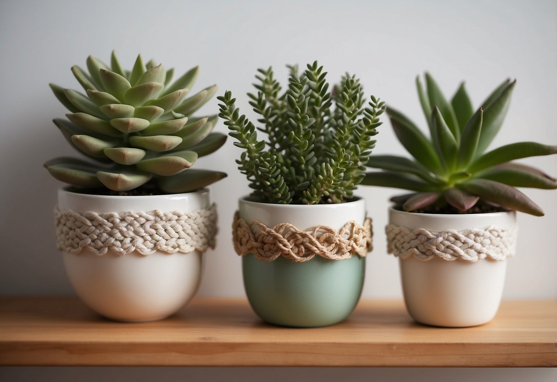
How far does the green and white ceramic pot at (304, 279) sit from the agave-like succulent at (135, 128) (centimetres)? 18.1 cm
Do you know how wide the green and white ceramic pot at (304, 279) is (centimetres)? 9.8 cm
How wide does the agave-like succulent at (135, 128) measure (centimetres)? 13.8 cm
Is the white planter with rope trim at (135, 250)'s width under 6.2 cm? No
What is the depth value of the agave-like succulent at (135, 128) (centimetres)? 60.4 cm
